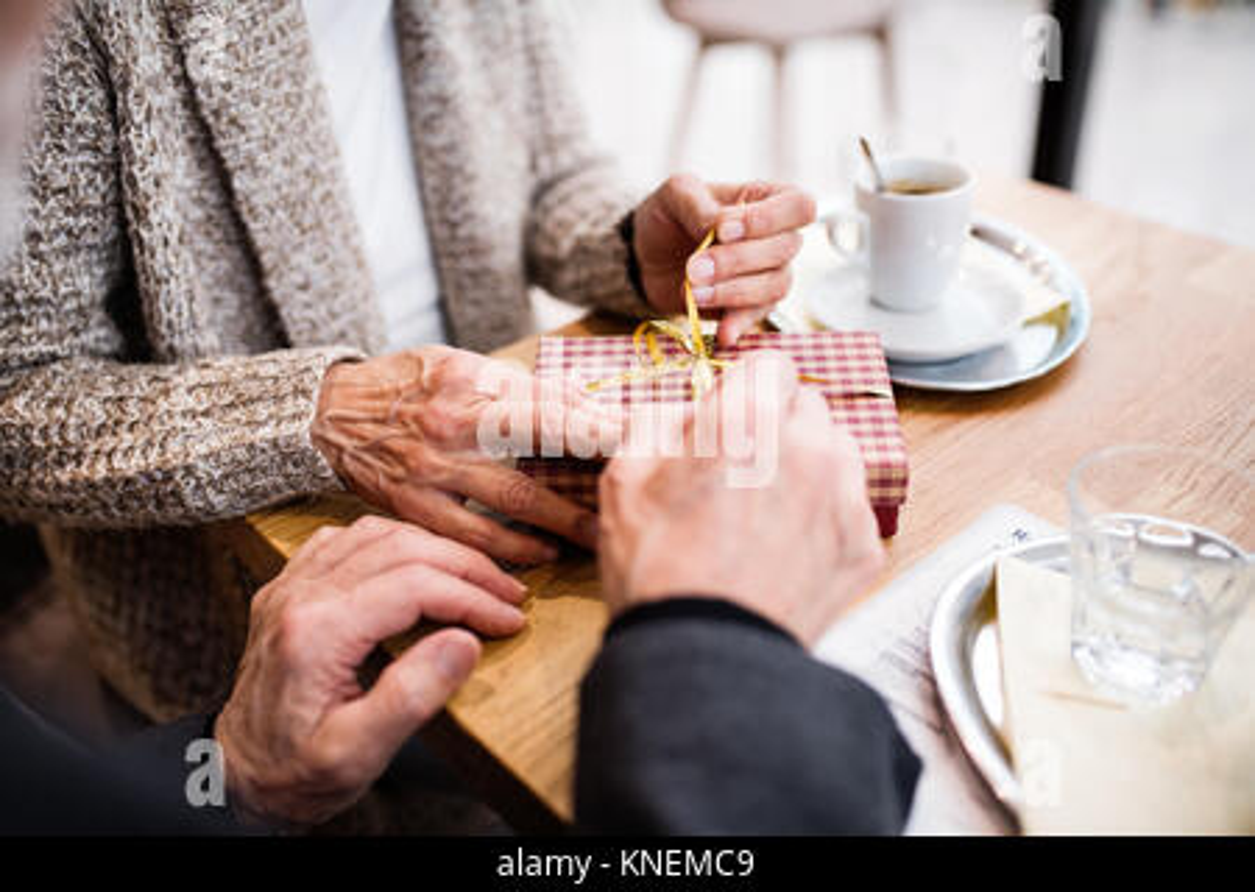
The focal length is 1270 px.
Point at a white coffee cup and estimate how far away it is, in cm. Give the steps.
Pixel: (907, 232)
Opposite edges: (885, 308), (930, 160)
Apparent size = √((930 - 885)² + (308 - 160)²) = 155 px
Physical size ≈ 9.3 cm
Depth = focal length · physical size / apparent size = 1270 · 9.3 / 155 = 76.2 cm
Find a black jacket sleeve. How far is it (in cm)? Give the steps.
Pixel: (732, 734)
Opposite edges: (581, 701), (918, 773)
Apparent size = √((918 - 581)² + (773 - 701)²) = 345 px
Physical size ≈ 13.3 cm
Depth = focal length · physical size / apparent size = 1270 · 13.3 / 345 = 49.0 cm
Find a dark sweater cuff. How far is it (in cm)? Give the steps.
Pixel: (695, 611)
Opposite edges: (617, 617), (799, 642)
Apparent size = √((799 - 617)² + (642 - 617)²) = 184 px
Physical size ≈ 7.3 cm
Depth = focal length · physical size / apparent size = 1270 · 7.3 / 184 = 50.4 cm
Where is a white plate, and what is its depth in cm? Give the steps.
Pixel: (938, 327)
Opposite edges: (810, 310), (1024, 308)
Apparent size = √((1024 - 810)² + (310 - 308)²) = 214 px
Physical size ≈ 13.3 cm
Depth = focal length · physical size / apparent size = 1270 · 13.3 / 214 = 78.9 cm
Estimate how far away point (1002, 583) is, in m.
0.60
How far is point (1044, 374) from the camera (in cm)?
74.1
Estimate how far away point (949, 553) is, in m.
0.64
